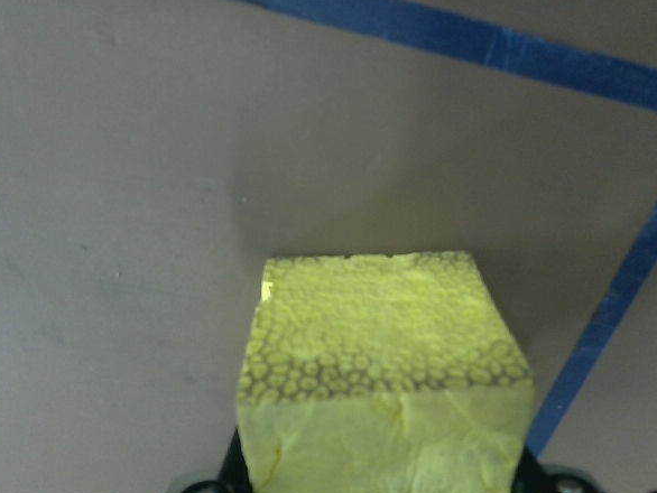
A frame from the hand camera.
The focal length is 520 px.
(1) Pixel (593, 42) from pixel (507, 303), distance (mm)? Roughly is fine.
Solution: roughly 77 mm
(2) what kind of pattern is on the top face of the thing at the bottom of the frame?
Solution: small bumpy cell-like circles
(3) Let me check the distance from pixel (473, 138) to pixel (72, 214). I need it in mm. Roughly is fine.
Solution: About 113 mm apart.
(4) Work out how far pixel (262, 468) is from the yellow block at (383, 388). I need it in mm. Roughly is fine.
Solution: I get 33 mm.
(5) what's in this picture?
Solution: A yellow-green block with a patterned top sits at the gripper, above a plain grayish-brown surface marked with strips of blue tape.
